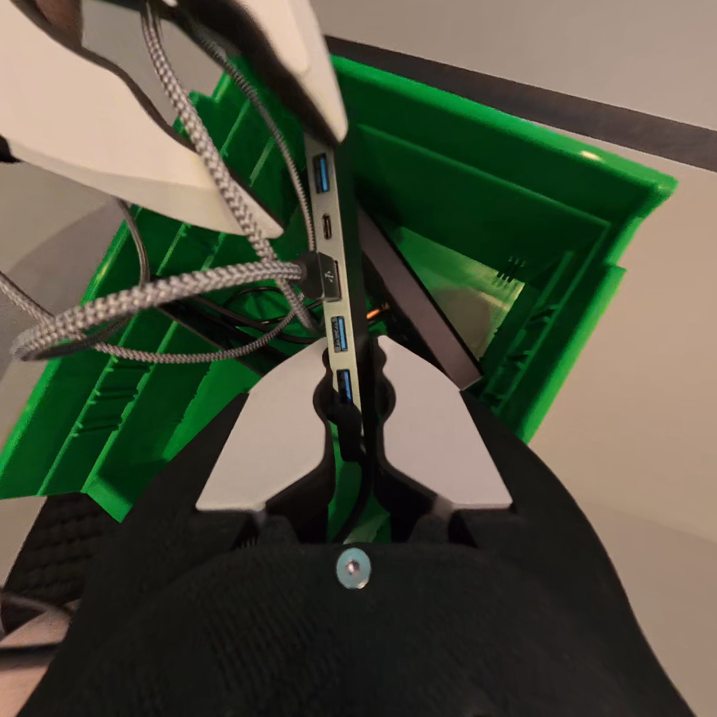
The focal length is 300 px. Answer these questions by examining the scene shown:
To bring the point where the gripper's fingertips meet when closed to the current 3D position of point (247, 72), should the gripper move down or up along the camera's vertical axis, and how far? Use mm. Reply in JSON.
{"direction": "up", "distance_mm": 144}

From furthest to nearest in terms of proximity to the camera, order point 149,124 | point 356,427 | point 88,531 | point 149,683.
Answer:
point 88,531, point 356,427, point 149,124, point 149,683

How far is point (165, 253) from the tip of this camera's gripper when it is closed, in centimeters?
12.9

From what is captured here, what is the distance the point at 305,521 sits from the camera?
2.91 inches

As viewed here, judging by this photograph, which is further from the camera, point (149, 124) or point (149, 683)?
point (149, 124)

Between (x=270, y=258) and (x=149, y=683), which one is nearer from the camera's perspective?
(x=149, y=683)

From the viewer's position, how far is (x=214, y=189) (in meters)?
0.07

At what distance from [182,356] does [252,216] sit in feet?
0.31

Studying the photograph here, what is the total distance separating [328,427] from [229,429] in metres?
0.03

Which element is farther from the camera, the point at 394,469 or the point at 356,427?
the point at 356,427

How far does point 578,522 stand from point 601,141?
0.26 metres

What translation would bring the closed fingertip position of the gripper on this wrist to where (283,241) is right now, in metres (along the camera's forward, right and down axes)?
(0.098, -0.060, -0.088)

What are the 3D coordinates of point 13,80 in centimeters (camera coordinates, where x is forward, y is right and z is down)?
(5.6, -6.4, -5.2)

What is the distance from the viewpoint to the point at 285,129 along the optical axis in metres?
0.19

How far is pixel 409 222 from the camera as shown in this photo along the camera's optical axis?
0.713 ft

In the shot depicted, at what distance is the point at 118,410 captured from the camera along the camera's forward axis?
0.665 feet

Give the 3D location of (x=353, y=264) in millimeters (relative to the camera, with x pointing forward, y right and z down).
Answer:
(108, -2, -34)

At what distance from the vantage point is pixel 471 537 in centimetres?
5.9

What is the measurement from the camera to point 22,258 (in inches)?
12.18

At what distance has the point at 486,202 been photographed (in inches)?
6.20

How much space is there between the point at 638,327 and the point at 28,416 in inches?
14.18

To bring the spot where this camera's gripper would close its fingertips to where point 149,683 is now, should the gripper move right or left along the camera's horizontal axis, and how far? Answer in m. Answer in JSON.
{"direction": "left", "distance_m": 0.026}

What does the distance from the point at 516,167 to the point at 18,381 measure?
0.45 meters

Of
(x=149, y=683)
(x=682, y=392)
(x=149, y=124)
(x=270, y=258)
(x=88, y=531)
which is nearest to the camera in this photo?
(x=149, y=683)

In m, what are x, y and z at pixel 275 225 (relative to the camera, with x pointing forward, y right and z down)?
(0.088, -0.024, -0.039)

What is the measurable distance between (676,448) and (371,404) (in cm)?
20.4

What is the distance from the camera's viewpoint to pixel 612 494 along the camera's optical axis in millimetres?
189
